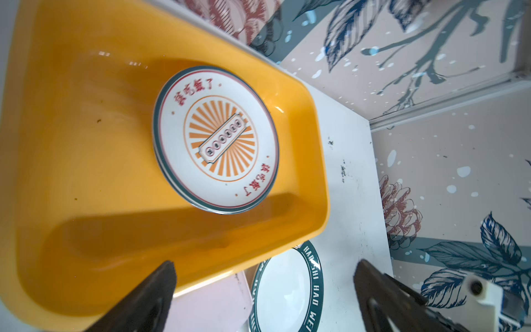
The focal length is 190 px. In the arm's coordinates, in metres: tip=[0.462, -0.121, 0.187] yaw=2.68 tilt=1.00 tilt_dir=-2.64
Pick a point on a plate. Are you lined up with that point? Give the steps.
Plate: pixel (214, 132)
Going straight down, the gripper lands at: (165, 244)
Gap right in the picture ≈ 0.032 m
Gap up in the picture ≈ 0.127 m
Picture right, in the arm's axes = (cos(yaw), sin(yaw)) = (cos(2.68), sin(2.68)) = (-0.895, 0.445)
Picture up, in the arm's axes = (-sin(yaw), cos(yaw)) = (-0.445, -0.895)
Move = gap right * picture right + gap up * picture up = 0.032 * (-0.895, 0.445) + 0.127 * (-0.445, -0.895) = (-0.085, -0.099) m
New position = tip + move = (0.462, -0.121) + (-0.085, -0.099) = (0.377, -0.220) m
Length of the move = sqrt((-0.085)^2 + (-0.099)^2) = 0.130 m
Lined up (within 0.02 m)? 0.130 >= 0.02, so no
